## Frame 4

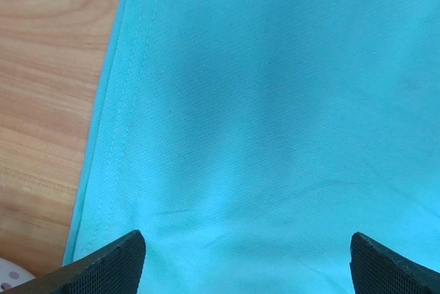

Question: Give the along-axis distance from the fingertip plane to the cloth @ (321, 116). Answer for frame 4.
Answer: 7.6 cm

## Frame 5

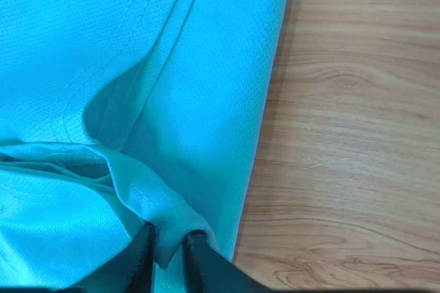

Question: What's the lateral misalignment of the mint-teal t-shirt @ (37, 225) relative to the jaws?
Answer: left 6.6 cm

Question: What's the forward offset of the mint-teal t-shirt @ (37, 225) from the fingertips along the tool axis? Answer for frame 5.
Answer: 0.9 cm

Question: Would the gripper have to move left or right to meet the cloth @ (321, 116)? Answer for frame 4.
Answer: right

